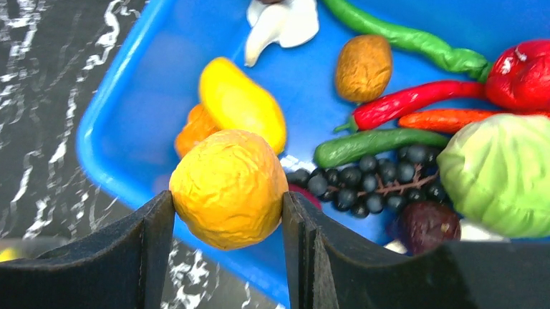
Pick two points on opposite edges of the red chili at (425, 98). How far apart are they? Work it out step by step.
Actual size ≈ 12.4 cm
Edges: (350, 119), (481, 83)
Apparent size = √((481 − 350)² + (119 − 83)²) = 136 px
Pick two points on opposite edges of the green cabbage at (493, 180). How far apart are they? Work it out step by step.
Actual size ≈ 8.9 cm
Edges: (493, 116), (493, 230)
Apparent size = 230 − 116 = 114 px
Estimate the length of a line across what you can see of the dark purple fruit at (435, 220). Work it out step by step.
Actual size ≈ 4.6 cm
Edges: (400, 234), (455, 213)
Apparent size = √((455 − 400)² + (234 − 213)²) = 59 px
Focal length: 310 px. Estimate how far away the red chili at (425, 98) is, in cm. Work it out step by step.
Depth = focal length × actual size ÷ apparent size = 310 × 12.4 ÷ 136 = 28.3 cm
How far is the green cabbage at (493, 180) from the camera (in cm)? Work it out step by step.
Depth = focal length × actual size ÷ apparent size = 310 × 8.9 ÷ 114 = 24.2 cm
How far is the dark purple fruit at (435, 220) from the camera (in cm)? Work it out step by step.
Depth = focal length × actual size ÷ apparent size = 310 × 4.6 ÷ 59 = 24.2 cm
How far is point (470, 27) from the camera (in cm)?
27.9
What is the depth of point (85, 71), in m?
0.397
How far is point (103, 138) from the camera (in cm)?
25.3
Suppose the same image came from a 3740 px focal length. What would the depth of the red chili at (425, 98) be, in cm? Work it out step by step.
Depth = focal length × actual size ÷ apparent size = 3740 × 12.4 ÷ 136 = 341.0 cm
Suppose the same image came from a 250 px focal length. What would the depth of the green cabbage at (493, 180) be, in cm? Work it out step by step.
Depth = focal length × actual size ÷ apparent size = 250 × 8.9 ÷ 114 = 19.5 cm
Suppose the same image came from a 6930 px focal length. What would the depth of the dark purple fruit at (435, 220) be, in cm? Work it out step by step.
Depth = focal length × actual size ÷ apparent size = 6930 × 4.6 ÷ 59 = 540.3 cm
